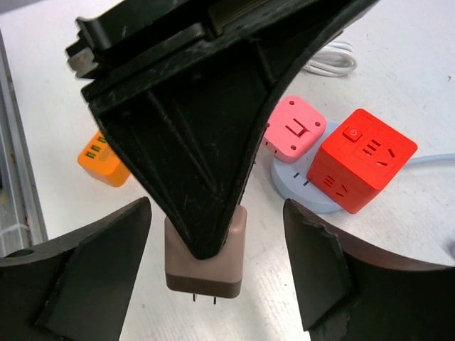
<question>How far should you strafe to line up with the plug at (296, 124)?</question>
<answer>Right 7.6 cm.</answer>
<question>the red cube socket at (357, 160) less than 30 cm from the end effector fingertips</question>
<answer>Yes.</answer>
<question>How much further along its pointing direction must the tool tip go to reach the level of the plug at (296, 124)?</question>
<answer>~14.2 cm.</answer>
